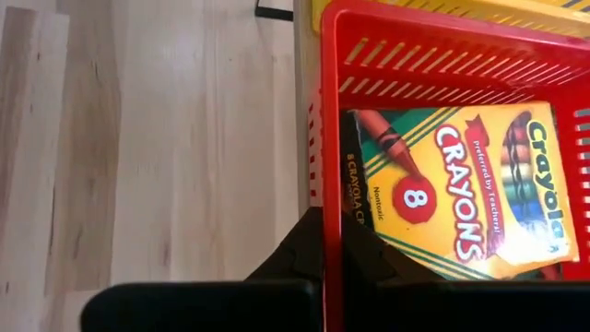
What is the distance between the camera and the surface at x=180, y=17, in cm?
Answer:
Looks like 28.5 cm.
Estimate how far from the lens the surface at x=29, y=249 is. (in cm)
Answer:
The camera is 22.4 cm from the surface at x=29, y=249.
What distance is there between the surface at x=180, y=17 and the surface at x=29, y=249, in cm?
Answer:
The distance is about 23.3 cm.
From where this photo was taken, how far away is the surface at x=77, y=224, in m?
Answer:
I'd estimate 0.235 m.
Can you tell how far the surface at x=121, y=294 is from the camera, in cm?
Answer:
It's about 3.5 cm away.
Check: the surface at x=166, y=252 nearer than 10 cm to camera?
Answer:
no
